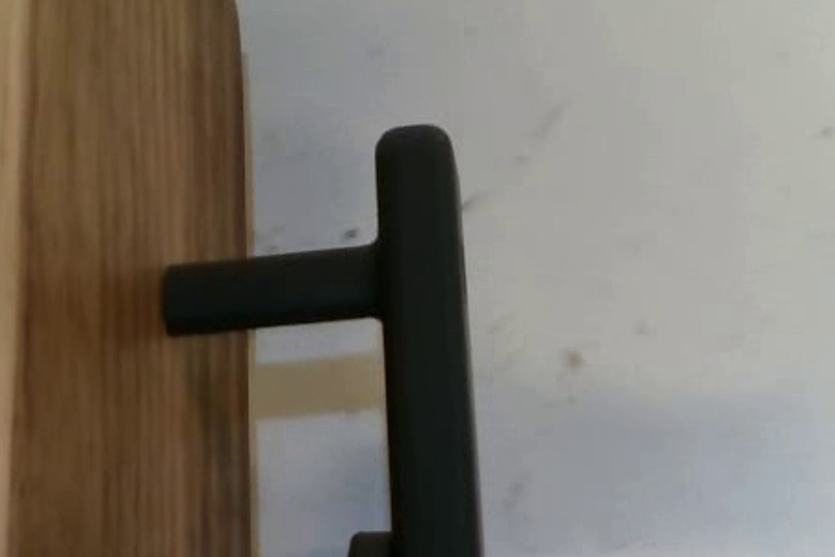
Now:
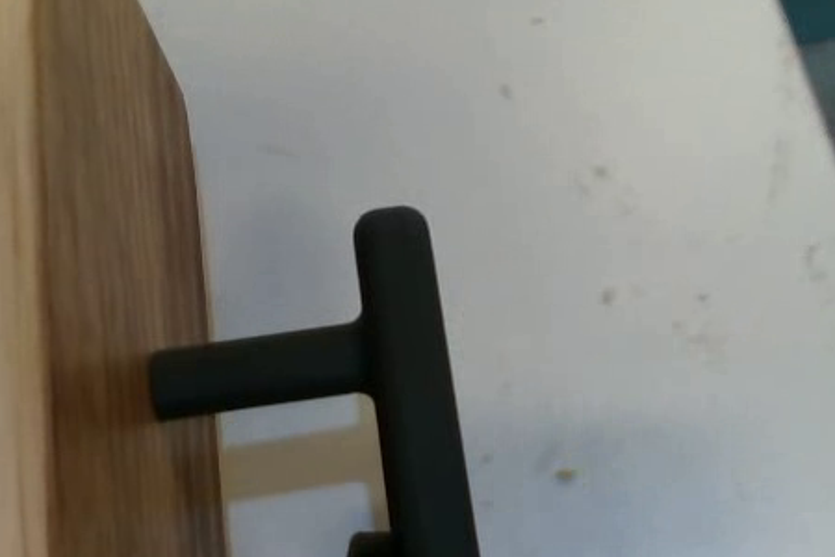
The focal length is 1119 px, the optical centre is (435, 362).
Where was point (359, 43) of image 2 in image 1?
out of view
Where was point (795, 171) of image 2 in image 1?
out of view
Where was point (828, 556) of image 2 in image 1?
out of view
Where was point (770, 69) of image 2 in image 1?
out of view
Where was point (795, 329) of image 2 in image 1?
out of view
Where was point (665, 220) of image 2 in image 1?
out of view
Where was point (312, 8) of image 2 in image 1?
out of view
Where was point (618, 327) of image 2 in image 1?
out of view
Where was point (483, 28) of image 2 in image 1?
out of view
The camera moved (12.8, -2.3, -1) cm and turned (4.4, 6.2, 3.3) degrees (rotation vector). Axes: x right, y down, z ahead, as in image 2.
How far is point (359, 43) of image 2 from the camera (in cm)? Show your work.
Match in image 1: out of view, so can't triangulate
Estimated depth ≈ 31.6 cm
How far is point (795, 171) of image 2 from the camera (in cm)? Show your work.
Match in image 1: out of view, so can't triangulate
Estimated depth ≈ 29.1 cm
